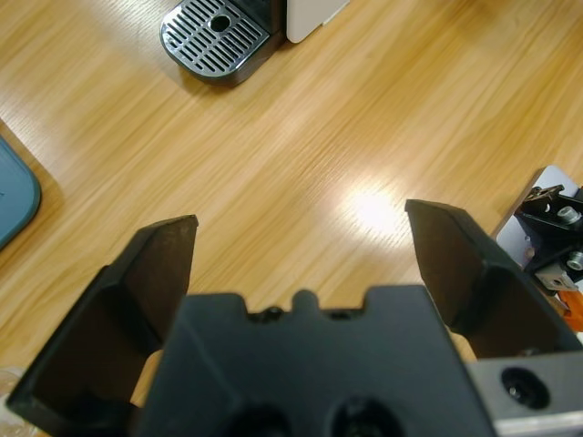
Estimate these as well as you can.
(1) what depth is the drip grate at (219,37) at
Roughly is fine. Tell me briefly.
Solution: Maybe 10 inches.
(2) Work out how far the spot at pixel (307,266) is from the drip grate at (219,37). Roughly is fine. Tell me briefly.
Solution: Approximately 9 inches.
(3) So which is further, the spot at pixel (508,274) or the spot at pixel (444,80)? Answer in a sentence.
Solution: The spot at pixel (444,80) is the more distant one.
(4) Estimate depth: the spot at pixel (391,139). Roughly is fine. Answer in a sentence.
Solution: That's 11 inches.
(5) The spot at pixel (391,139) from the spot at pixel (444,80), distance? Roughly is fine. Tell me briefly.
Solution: Roughly 4 inches in a straight line.
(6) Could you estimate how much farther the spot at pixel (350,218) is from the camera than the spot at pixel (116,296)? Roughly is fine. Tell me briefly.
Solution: Around 7 inches deeper.
